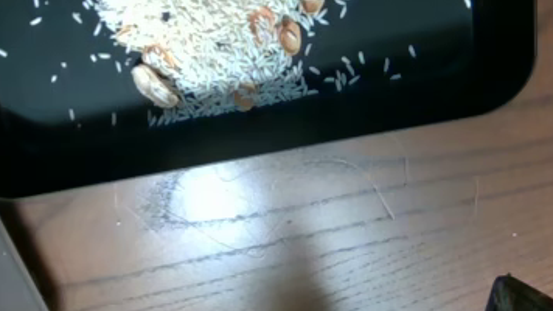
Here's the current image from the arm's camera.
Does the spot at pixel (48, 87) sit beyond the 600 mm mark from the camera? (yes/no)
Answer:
No
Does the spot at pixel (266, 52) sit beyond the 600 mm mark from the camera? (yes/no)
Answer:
No
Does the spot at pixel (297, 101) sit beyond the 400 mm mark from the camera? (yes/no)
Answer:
No
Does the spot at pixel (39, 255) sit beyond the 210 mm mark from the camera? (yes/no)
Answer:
Yes
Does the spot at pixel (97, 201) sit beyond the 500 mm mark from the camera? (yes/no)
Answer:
No
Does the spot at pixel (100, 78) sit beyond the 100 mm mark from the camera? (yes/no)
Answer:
Yes
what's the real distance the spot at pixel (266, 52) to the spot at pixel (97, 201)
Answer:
133 mm
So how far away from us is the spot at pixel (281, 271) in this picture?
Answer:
317 mm
